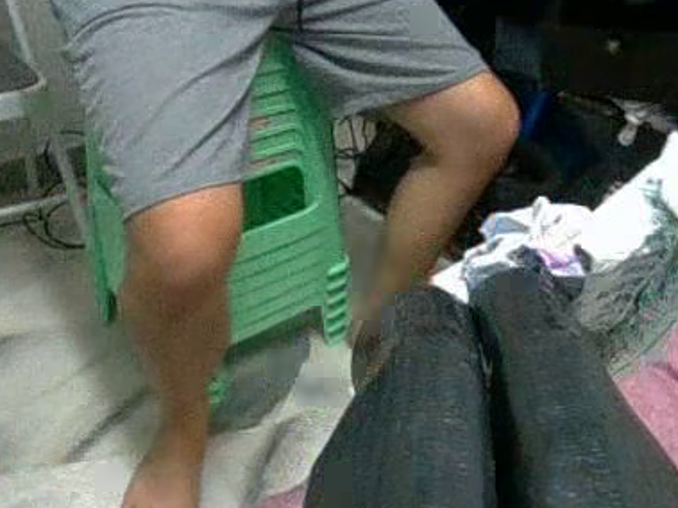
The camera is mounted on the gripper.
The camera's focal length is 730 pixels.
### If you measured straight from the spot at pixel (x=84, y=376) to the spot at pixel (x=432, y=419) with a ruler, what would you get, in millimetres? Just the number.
1178

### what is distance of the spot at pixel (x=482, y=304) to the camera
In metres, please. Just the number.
0.093

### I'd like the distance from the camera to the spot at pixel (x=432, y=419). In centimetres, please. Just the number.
6.4

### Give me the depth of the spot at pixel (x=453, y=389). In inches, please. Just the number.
2.7

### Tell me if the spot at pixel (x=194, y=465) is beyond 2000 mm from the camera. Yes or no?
no

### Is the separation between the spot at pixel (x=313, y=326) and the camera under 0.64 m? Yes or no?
no

